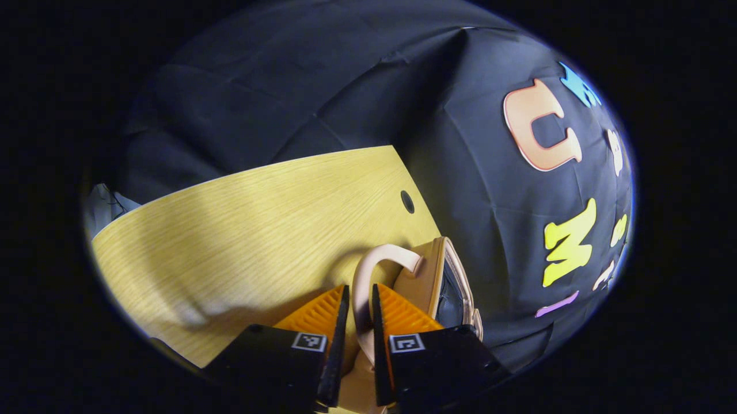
point (257, 118) behind point (257, 310) (depth) (inches)	10.0
d(point (295, 146), point (257, 310)) (inches)	19.1
which farther point (410, 312) vs point (258, 102)	point (258, 102)
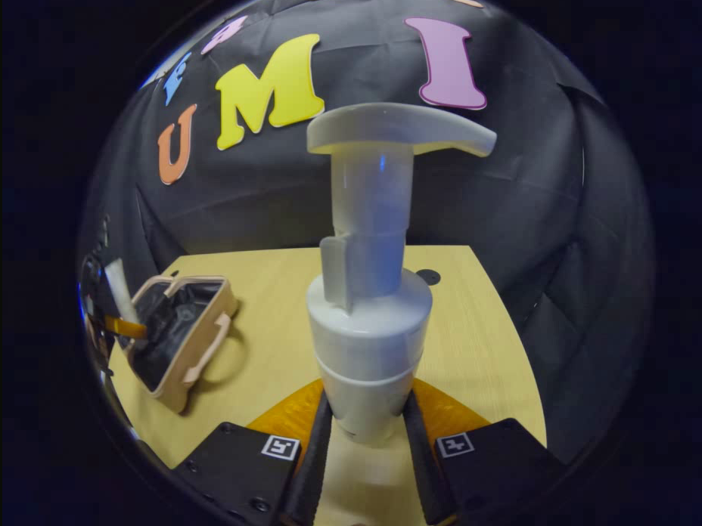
point (201, 223) behind point (266, 451) (depth) (inches)	27.6
d(point (427, 404), point (266, 451)) (inches)	3.2
which farther point (427, 404) vs point (270, 313)	point (270, 313)
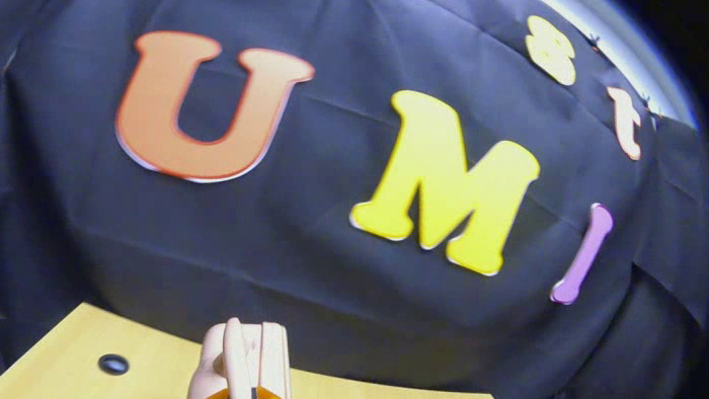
d(point (451, 81), point (139, 24)) (inches)	22.3
which farther point (451, 81) vs point (68, 239)	point (451, 81)
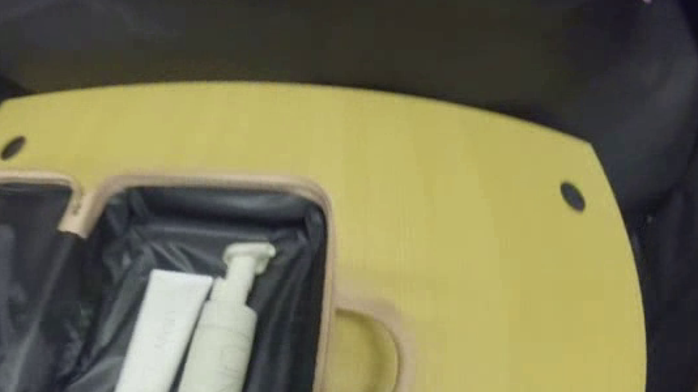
d(point (460, 310), point (475, 361)) (inches)	2.3
which farther point (45, 180) vs point (54, 4)	point (54, 4)
